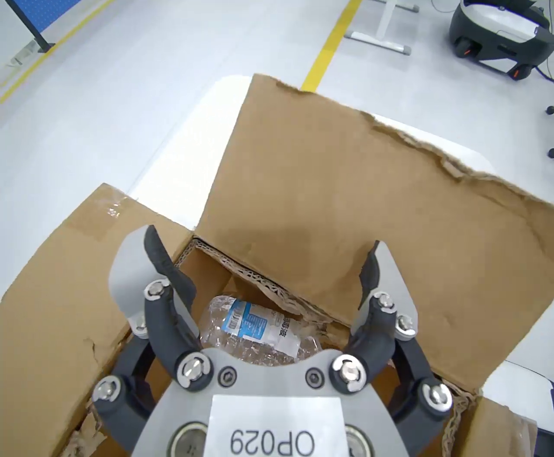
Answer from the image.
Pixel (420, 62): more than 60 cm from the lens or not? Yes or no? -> Yes
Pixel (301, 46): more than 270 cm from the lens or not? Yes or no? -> No
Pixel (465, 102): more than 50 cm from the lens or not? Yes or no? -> Yes
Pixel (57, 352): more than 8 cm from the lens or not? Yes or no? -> Yes
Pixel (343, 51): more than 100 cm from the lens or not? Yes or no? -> Yes
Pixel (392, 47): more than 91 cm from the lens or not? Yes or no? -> Yes
